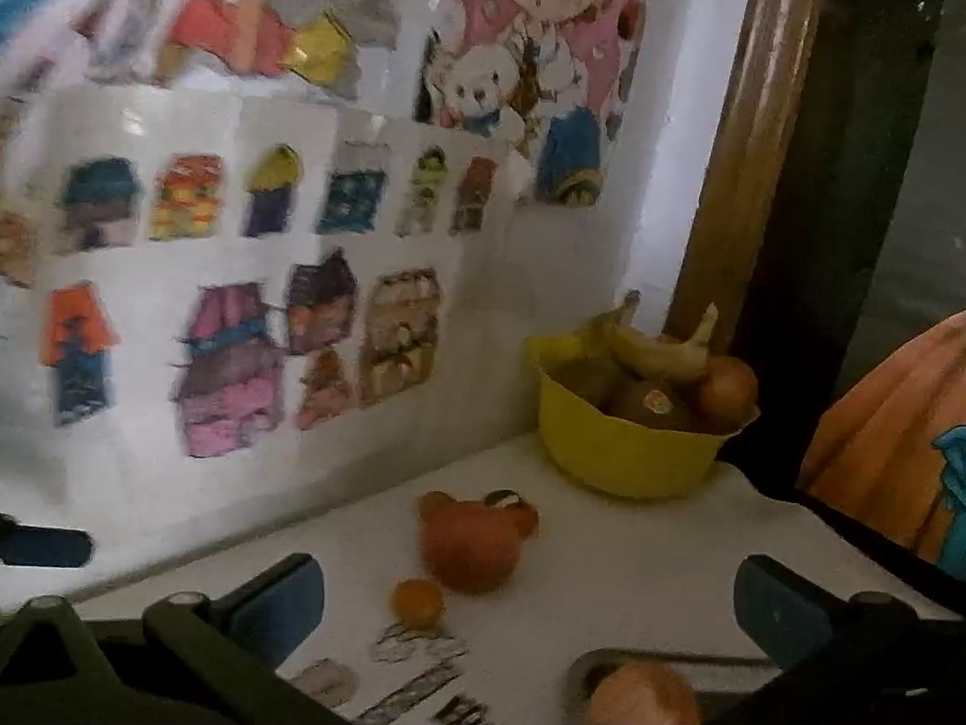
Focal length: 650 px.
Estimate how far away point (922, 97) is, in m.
0.617
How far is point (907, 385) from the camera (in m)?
0.721
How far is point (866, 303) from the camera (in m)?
0.734
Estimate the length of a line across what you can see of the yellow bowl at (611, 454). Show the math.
Real size: about 16.9 cm
Edges: (541, 384), (697, 484)
Size in the image = sqrt((697 - 541)^2 + (484 - 384)^2) = 185 px
